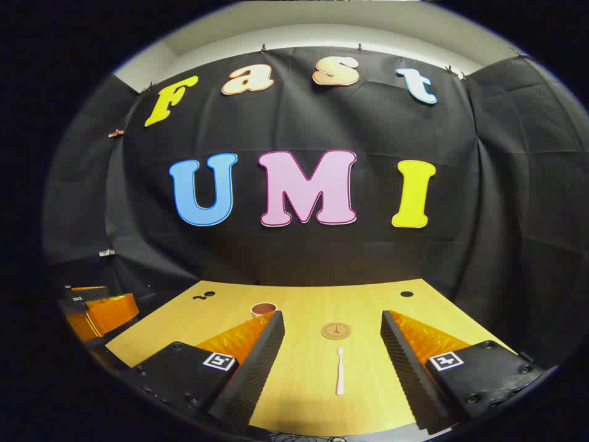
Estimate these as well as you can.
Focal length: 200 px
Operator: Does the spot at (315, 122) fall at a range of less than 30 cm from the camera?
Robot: no
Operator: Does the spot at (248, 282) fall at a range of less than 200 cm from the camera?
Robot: yes
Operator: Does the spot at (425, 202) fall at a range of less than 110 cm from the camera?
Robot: yes
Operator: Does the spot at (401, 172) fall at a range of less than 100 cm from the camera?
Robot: yes
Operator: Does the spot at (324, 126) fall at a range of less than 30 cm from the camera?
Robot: no
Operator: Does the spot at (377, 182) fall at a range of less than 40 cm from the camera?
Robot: no
